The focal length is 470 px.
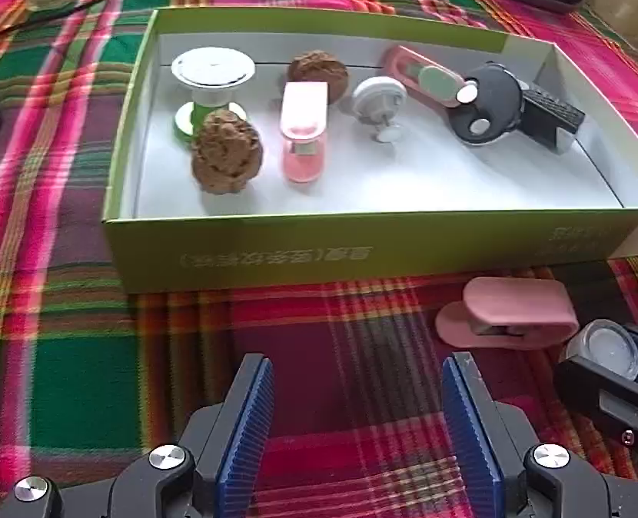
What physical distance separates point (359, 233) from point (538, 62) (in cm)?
21.2

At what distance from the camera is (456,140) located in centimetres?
22.4

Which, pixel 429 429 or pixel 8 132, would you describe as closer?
pixel 429 429

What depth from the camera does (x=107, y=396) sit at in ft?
0.424

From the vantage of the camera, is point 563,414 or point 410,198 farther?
point 410,198

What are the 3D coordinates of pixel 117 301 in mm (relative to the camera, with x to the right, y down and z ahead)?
(-67, 14, 147)

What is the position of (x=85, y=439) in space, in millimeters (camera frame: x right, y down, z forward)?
(-69, 53, 120)

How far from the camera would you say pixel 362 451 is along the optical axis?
0.427ft

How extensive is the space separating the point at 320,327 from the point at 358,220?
0.039m

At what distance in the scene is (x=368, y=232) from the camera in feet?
0.465

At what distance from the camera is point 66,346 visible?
0.136 meters

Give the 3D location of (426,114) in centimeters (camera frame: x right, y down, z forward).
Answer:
(5.5, -7.5, 23.3)

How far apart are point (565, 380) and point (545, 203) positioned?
97 millimetres

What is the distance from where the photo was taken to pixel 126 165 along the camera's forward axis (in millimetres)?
152

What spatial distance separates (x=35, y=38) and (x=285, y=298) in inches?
9.80

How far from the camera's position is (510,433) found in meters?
0.083

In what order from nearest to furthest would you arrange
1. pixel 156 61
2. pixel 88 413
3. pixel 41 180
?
pixel 88 413, pixel 41 180, pixel 156 61

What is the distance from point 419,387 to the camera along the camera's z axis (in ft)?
0.475

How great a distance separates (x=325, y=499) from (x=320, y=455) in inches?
0.53

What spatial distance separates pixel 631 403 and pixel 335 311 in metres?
0.102

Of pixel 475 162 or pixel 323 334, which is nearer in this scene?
pixel 323 334

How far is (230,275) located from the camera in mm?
149

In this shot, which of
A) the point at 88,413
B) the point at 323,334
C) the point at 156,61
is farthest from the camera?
the point at 156,61
